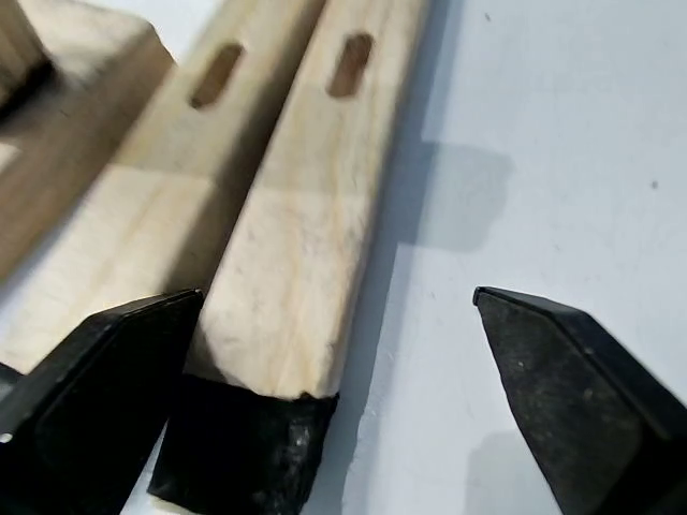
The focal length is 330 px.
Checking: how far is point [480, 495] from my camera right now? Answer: 0.093 metres, roughly.
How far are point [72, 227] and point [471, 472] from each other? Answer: It comes to 0.141 metres.
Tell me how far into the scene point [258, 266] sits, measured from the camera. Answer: Approximately 0.091 metres.
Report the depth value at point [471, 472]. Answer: Close to 0.095 metres.
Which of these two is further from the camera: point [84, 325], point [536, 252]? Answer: Point [536, 252] sits farther back.
